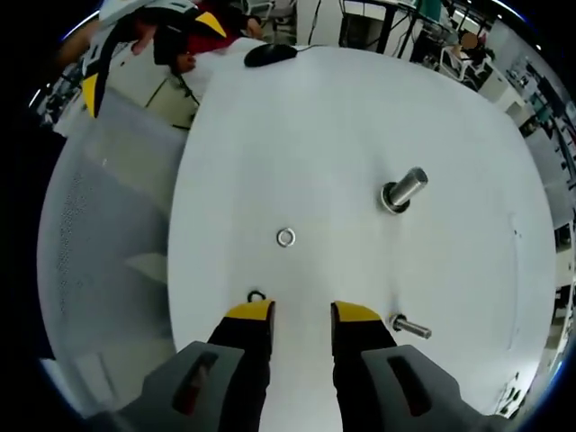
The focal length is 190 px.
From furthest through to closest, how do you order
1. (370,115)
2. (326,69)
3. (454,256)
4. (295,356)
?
(326,69) > (370,115) > (454,256) > (295,356)

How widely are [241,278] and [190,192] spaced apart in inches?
4.74

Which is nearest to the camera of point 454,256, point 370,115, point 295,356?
point 295,356

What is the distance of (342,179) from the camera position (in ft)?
0.670

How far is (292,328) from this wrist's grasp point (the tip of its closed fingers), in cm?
5.6

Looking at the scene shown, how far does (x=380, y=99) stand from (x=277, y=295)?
0.324 m

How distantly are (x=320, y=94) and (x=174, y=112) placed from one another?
1680 millimetres

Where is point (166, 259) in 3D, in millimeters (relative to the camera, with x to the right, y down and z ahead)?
(-150, 47, 187)

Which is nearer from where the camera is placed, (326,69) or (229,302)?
(229,302)

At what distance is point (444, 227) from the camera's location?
7.30 inches

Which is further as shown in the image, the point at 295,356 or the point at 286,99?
the point at 286,99

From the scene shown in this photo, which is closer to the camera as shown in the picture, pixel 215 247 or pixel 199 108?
pixel 215 247

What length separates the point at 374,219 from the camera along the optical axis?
191mm

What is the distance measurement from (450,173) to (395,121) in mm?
116

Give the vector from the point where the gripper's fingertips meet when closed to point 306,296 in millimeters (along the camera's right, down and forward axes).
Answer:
(8, 11, 46)

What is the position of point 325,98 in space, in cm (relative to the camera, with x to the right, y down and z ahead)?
(4.8, -18.4, 24.5)

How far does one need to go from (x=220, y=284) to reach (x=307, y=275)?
0.286 feet

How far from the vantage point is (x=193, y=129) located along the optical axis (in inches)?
9.26

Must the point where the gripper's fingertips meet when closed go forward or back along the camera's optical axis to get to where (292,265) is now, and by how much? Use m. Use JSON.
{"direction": "forward", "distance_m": 0.054}

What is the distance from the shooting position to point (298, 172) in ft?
0.681

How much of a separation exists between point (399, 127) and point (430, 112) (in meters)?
0.116

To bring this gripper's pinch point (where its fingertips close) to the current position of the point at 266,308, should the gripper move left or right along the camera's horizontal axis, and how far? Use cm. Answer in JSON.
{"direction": "left", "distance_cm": 1.8}

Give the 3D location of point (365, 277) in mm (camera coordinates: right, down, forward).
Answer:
(71, 57, 174)

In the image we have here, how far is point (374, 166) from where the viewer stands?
209 mm

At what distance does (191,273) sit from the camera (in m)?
0.178

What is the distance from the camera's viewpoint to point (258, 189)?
20.3 centimetres

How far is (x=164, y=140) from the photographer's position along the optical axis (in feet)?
0.688
